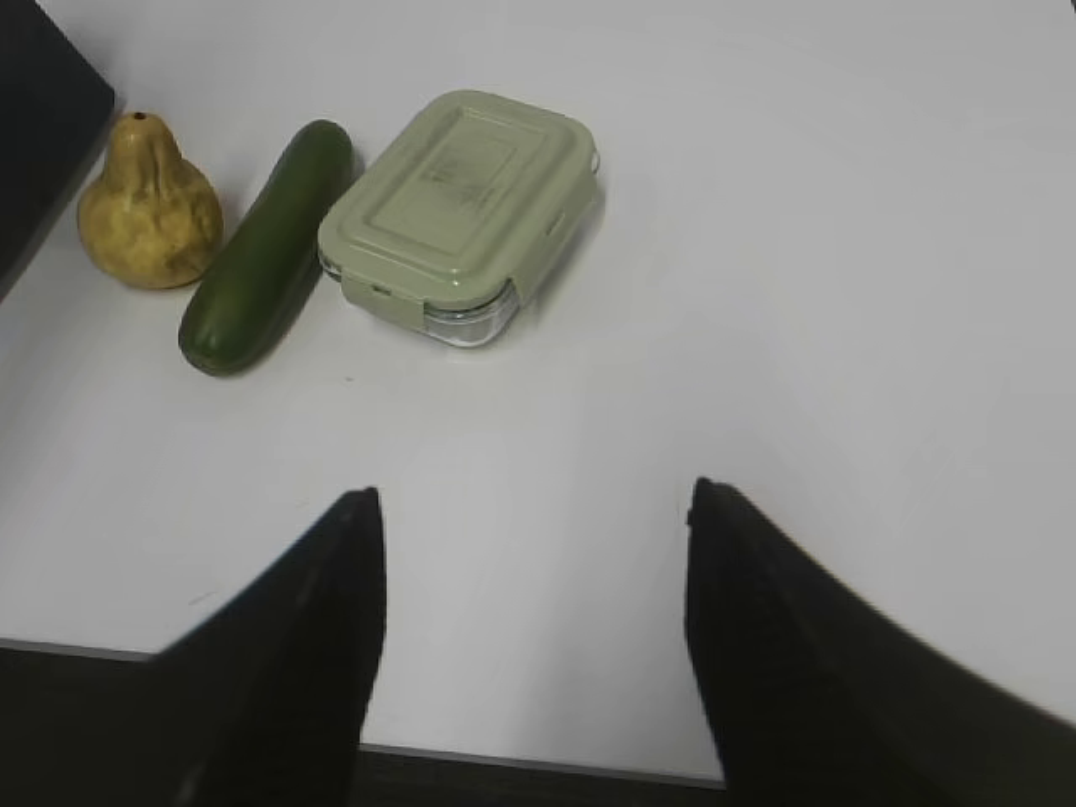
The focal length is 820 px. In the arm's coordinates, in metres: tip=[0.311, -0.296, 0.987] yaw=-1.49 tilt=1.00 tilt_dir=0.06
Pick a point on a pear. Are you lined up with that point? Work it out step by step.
Pear: at (150, 209)
Going straight down, the gripper lands at: (501, 771)
Offset right in the image ≈ -0.176 m
Offset up in the image ≈ 0.252 m
Image right, in the arm's axes = (cos(yaw), sin(yaw)) = (cos(-1.49), sin(-1.49)) = (0.081, -0.997)
Image up, in the arm's axes = (-sin(yaw), cos(yaw)) = (0.997, 0.081)
Move = offset right · image right + offset up · image up = -0.176 · (0.081, -0.997) + 0.252 · (0.997, 0.081) = (0.237, 0.196) m
Goal = tip + move = (0.311, -0.296) + (0.237, 0.196) = (0.548, -0.100) m
Distance to move = √(0.237² + 0.196²) = 0.308 m
Lined up (within 0.02 m)? 0.308 ≥ 0.02, so no
